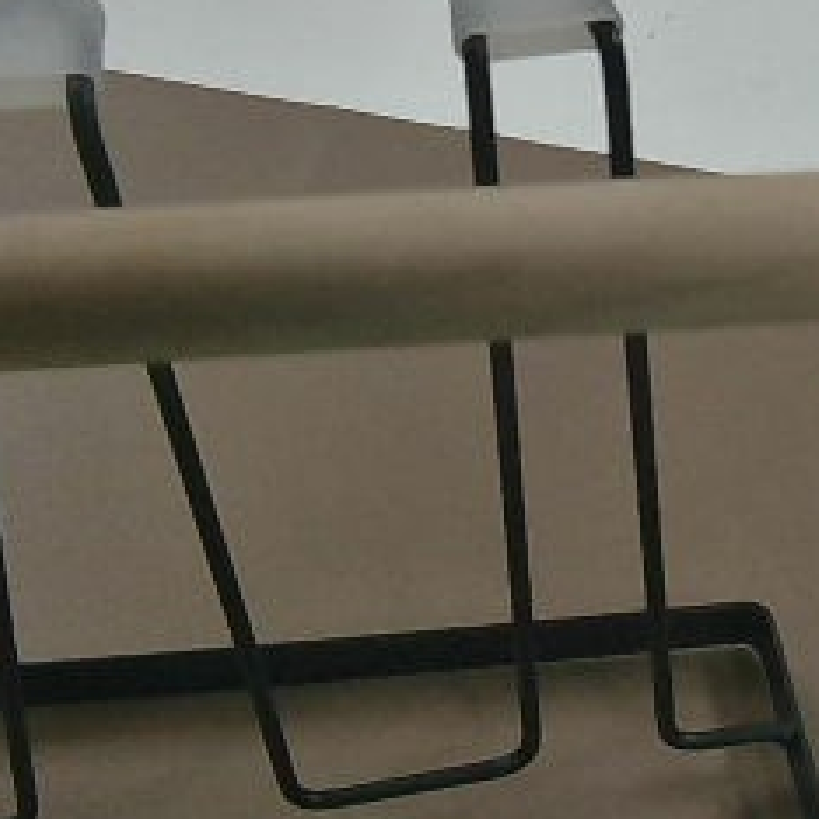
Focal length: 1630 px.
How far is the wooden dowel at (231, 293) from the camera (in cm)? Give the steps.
Physical size ≈ 1.3 cm
Endpoints: (226, 205), (235, 352)
Size in the image = sqrt((235 - 226)^2 + (352 - 205)^2) = 147 px
Depth = focal length * physical size / size in the image = 1630 * 1.3 / 147 = 14.4 cm
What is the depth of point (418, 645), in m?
0.31
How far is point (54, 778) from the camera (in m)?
0.30
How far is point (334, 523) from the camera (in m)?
0.34
